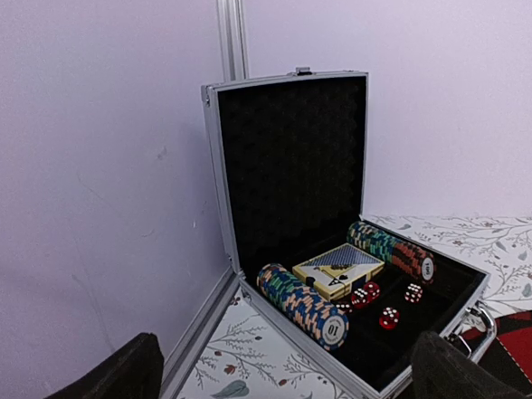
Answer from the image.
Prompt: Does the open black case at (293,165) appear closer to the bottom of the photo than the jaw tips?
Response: no

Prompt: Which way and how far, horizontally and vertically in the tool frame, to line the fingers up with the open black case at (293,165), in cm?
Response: right: 0.7 / down: 2.7

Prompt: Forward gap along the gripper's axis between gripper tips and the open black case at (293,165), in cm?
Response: 26.4

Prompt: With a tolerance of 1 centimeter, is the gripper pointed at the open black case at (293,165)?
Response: no

